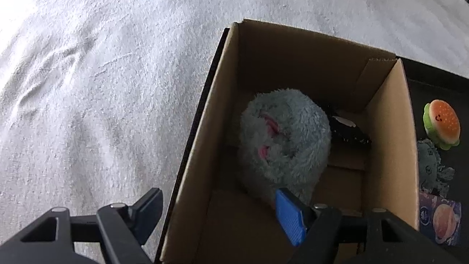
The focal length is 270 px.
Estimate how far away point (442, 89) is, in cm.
26.5
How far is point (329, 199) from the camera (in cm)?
21.3
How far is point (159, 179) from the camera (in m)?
0.239
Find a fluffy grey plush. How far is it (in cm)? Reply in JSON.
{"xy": [281, 141], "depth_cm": 18.6}
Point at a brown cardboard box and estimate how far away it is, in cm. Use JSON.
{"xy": [393, 141], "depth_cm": 17.2}
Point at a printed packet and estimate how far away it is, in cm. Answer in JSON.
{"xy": [440, 217], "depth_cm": 17.7}
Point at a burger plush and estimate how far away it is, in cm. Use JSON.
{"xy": [440, 123], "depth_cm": 21.6}
